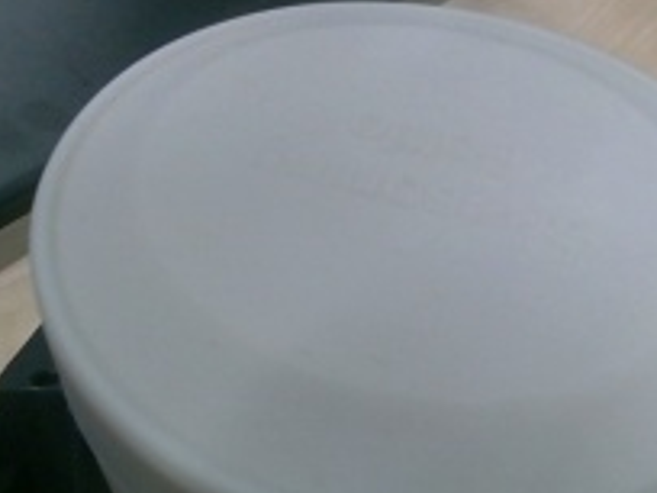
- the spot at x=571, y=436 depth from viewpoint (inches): 2.5
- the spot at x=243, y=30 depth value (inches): 4.0
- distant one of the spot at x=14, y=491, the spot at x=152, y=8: spot at x=152, y=8
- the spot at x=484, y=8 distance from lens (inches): 13.4
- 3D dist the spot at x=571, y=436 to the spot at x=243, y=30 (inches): 2.7
